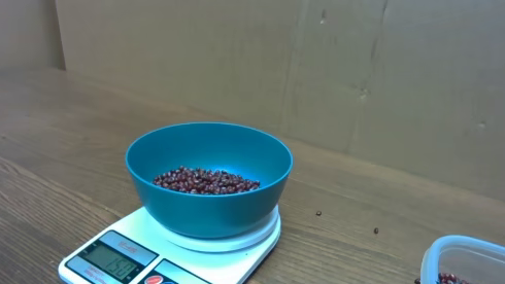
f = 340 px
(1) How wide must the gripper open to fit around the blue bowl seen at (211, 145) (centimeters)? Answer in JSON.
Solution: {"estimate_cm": 13.5}
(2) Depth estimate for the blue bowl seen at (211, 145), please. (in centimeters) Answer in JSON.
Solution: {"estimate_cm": 42.2}
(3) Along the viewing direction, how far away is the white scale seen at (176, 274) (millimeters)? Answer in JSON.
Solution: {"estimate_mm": 307}
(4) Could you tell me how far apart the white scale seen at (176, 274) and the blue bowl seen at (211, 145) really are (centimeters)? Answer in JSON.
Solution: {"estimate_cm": 17.5}
